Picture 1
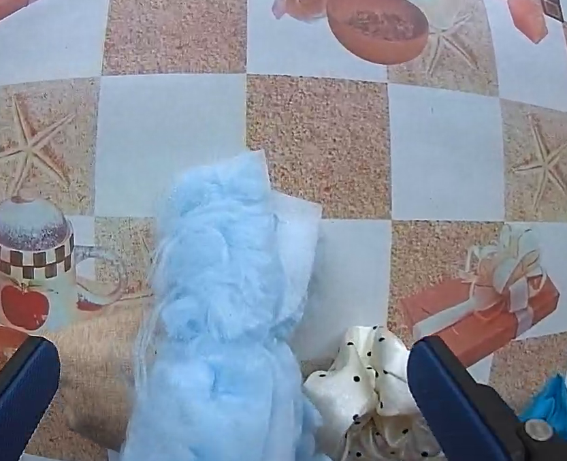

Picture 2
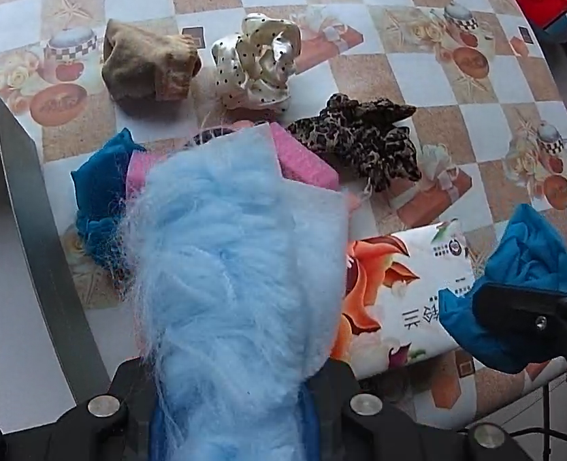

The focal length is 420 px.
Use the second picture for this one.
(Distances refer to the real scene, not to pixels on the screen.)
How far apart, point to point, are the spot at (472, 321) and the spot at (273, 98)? ~232 mm.
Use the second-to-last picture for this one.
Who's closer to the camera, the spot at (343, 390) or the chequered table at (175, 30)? The spot at (343, 390).
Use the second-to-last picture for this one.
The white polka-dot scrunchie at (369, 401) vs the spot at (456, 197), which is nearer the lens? The white polka-dot scrunchie at (369, 401).
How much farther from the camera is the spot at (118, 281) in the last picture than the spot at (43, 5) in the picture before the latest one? 138 mm.
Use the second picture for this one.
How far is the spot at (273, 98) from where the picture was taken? ~325 mm.
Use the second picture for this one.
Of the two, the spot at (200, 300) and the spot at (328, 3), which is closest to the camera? The spot at (200, 300).
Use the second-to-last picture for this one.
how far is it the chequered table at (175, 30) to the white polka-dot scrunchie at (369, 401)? ~173 mm.
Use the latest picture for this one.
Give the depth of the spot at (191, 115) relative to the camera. ~330 mm.
